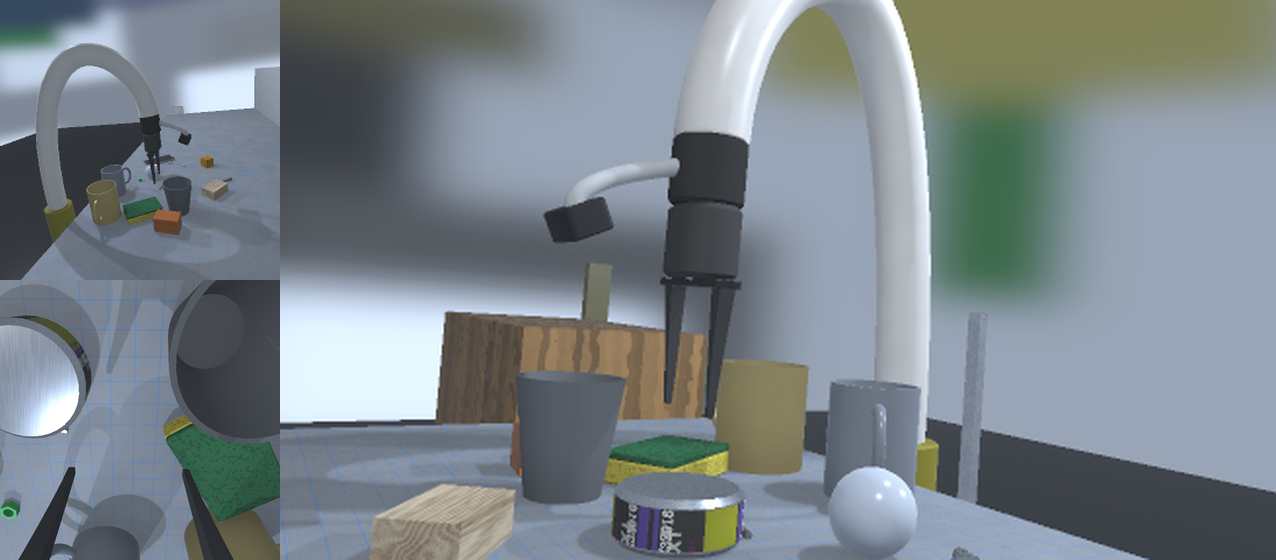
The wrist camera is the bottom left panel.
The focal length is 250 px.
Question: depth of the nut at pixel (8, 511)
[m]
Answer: 0.252 m

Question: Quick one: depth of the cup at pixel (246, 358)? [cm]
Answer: 17.5 cm

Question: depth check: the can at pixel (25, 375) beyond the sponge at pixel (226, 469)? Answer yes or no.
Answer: no

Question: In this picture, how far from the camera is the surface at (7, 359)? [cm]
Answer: 15.4 cm

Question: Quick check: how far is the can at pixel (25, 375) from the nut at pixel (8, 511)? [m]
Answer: 0.168 m

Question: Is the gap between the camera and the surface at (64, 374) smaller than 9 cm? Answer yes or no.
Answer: no

